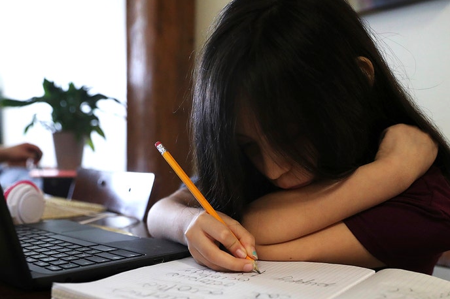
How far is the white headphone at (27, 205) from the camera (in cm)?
89.5
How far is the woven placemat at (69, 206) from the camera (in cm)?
112.4
